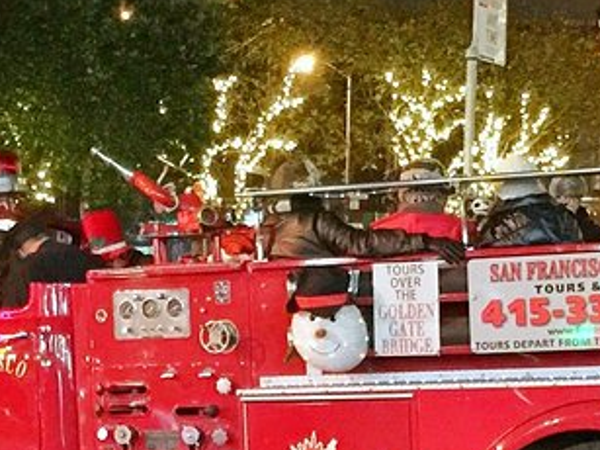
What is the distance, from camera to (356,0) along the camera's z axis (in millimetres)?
34934

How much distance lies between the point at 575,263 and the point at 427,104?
28.8m

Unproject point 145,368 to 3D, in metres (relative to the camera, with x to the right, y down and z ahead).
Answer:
(-0.74, 0.69, 8.31)

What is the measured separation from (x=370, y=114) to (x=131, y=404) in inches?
1136

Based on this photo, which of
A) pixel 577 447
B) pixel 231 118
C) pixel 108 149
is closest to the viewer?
pixel 577 447

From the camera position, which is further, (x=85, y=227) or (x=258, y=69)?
(x=258, y=69)

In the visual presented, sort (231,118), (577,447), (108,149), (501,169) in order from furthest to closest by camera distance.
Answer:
1. (231,118)
2. (108,149)
3. (501,169)
4. (577,447)

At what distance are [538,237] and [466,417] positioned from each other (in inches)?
39.3

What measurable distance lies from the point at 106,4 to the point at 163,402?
2.64 meters

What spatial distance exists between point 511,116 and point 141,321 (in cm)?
2938

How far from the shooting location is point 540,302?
756 centimetres

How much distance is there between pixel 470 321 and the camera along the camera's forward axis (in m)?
7.69

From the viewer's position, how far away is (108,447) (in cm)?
833

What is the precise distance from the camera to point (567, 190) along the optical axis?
9023 mm

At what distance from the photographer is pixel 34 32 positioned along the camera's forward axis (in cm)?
953

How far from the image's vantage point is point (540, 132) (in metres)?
37.4

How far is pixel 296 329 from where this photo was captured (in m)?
7.84

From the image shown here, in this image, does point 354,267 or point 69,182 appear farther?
point 69,182

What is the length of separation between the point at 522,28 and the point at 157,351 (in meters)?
30.3

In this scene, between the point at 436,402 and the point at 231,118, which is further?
the point at 231,118

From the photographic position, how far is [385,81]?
35928 millimetres

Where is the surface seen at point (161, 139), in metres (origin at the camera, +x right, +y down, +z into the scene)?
(-1.01, -0.62, 12.68)

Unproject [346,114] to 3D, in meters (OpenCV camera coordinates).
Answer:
(0.92, -2.17, 34.19)
